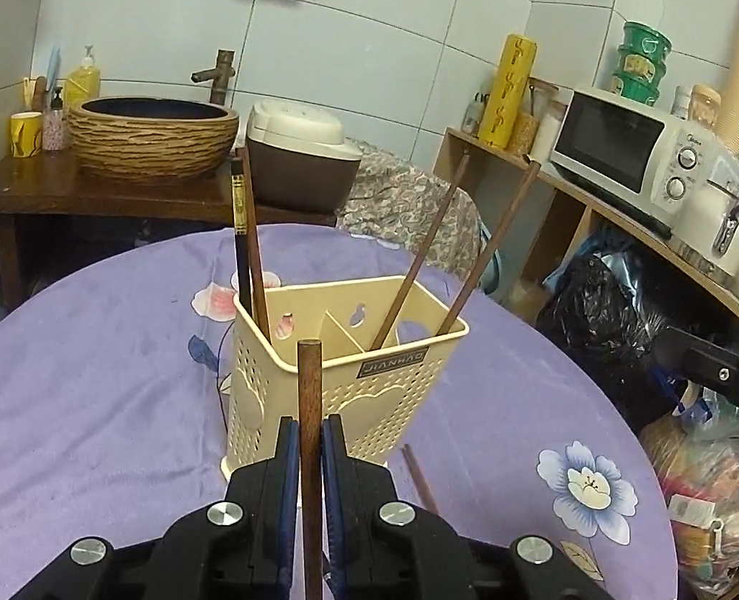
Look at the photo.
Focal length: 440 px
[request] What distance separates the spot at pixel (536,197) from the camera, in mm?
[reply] 1266 mm
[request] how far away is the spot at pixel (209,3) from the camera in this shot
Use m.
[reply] 0.922 m
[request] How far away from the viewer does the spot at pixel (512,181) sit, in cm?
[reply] 136.6 cm
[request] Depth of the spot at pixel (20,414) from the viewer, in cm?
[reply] 26.9 cm
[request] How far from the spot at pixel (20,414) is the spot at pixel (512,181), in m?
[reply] 1.416 m
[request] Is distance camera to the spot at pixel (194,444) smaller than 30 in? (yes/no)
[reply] Yes
